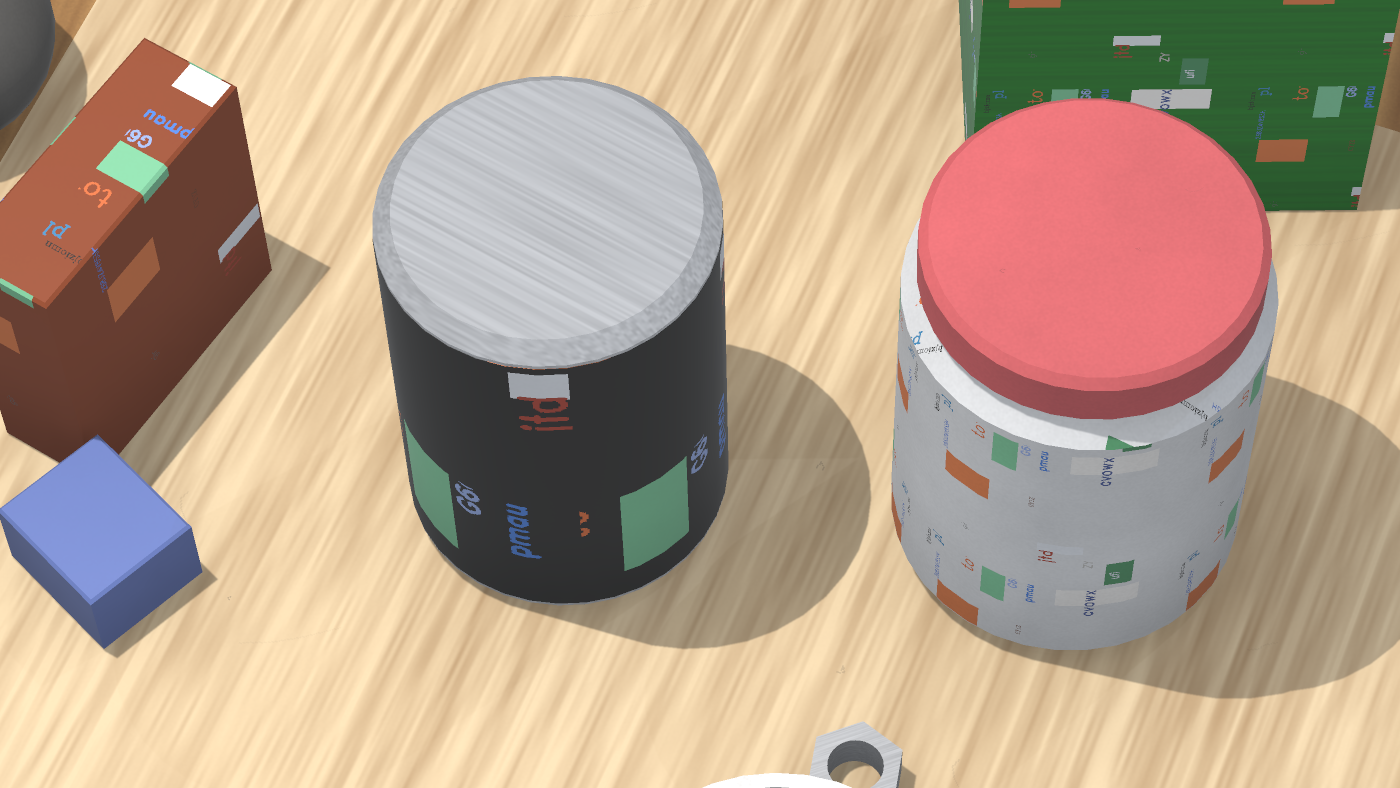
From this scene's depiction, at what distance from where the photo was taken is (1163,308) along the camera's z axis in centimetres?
83.5

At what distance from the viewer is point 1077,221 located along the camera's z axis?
2.776ft

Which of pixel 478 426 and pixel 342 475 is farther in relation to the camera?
pixel 342 475

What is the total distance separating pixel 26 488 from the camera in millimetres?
923

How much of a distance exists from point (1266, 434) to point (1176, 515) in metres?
0.09

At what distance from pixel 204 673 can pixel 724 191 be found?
0.18 meters

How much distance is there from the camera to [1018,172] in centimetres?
85.3

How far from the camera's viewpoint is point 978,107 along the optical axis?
0.95 m

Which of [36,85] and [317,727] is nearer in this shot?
[317,727]

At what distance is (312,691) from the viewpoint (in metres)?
0.92

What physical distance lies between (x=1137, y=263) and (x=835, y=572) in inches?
5.08

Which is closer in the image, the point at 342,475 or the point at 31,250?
the point at 31,250

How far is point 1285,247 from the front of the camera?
97.8cm

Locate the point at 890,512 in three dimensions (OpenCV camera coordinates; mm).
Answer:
(44, 27, 941)

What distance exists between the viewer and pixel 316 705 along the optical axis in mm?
917

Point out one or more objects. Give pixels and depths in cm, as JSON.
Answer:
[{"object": "jar", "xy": [1080, 372], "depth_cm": 82.7}, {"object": "can", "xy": [557, 336], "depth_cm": 83.7}]

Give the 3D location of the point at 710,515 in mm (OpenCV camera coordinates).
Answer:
(2, 28, 931)

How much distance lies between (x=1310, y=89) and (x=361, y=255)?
0.752ft
